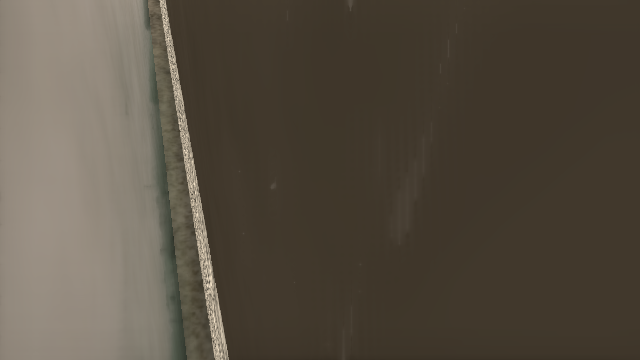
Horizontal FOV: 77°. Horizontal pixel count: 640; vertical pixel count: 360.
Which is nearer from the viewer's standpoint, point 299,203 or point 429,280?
point 429,280

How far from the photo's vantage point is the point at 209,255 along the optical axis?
873 millimetres

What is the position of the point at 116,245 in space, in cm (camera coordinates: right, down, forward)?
(-17.9, 5.8, 35.2)

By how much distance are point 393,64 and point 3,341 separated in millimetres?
146

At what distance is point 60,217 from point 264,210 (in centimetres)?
10.3

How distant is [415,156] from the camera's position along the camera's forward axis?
0.07 m

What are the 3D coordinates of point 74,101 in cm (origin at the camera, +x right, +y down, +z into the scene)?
(-16.4, -5.3, 26.8)

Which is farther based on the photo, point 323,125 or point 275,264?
point 275,264

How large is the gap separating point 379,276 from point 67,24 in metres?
0.29

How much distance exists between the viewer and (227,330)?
24.79 inches

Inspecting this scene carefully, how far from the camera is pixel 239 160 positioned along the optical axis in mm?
279

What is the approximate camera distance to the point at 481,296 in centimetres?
6.1

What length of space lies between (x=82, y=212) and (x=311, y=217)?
0.600 feet

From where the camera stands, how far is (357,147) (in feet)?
0.32

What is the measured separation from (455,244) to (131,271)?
42.5 cm

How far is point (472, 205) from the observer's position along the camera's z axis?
0.06 m

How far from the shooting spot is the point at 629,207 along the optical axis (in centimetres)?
3.9

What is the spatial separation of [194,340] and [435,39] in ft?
5.68

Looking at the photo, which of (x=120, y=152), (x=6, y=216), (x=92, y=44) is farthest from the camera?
(x=120, y=152)

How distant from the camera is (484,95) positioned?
5.6 cm

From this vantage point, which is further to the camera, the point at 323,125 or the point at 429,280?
the point at 323,125

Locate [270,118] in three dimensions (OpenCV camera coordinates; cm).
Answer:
(-2.2, -2.7, 17.7)

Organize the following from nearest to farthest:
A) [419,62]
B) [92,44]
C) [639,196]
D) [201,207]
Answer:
[639,196], [419,62], [92,44], [201,207]
